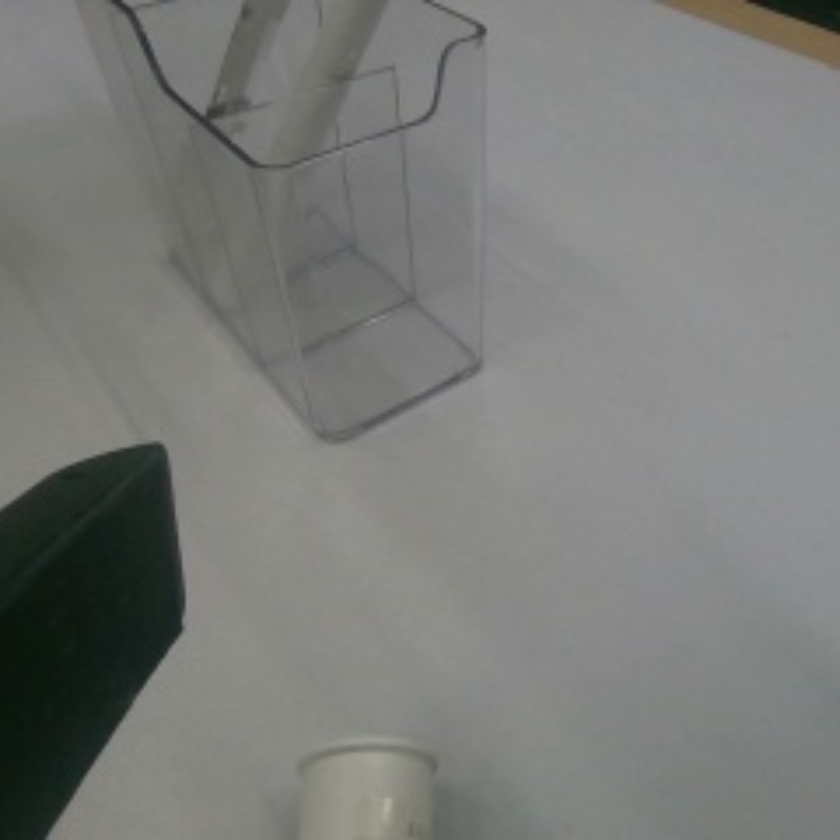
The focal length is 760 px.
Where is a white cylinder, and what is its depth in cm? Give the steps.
Position in the image: (365, 778)
Edges: (306, 789), (432, 789)
Size in pixels = 432 - 306 = 126 px
Actual size ≈ 2.2 cm
Distance from the camera = focal length · actual size / size in pixels = 760 · 2.2 / 126 = 13.3 cm
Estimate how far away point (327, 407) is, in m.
0.216
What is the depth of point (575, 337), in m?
0.254
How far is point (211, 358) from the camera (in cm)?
24.7
